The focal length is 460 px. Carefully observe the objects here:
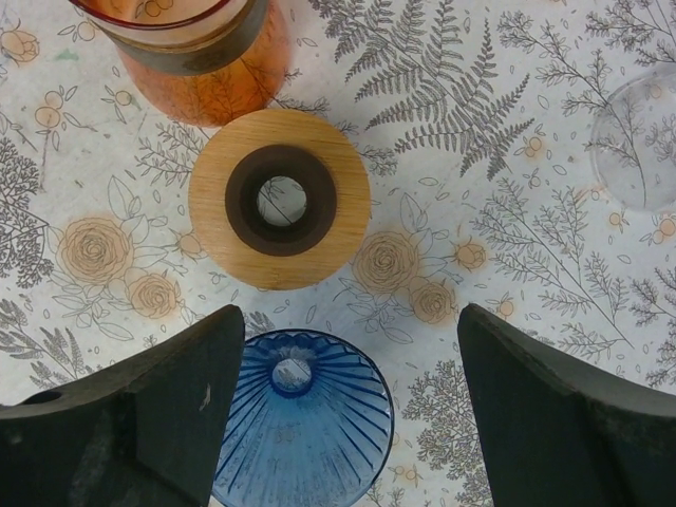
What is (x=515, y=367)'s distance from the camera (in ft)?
0.313

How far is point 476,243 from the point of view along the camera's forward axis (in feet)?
0.971

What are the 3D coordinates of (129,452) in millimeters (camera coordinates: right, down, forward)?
(-35, 33, 76)

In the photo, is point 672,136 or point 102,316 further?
point 672,136

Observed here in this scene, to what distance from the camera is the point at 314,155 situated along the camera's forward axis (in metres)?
0.254

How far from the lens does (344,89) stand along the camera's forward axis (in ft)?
0.906

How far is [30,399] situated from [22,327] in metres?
0.222

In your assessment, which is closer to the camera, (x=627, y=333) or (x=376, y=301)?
(x=376, y=301)

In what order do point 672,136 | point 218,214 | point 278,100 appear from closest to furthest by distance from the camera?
point 218,214 → point 278,100 → point 672,136

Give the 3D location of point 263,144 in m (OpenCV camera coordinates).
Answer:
(-0.040, -0.059, 0.251)

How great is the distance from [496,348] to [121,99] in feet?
0.813

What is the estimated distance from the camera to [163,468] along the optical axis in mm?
88

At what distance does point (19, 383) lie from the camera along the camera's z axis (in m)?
0.272

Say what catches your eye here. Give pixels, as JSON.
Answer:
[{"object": "light wooden ring", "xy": [279, 200]}]

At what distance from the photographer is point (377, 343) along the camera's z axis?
0.295m

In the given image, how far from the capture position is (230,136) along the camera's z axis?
0.814 ft

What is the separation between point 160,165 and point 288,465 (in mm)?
183

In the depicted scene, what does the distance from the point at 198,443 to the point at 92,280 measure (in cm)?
19.9
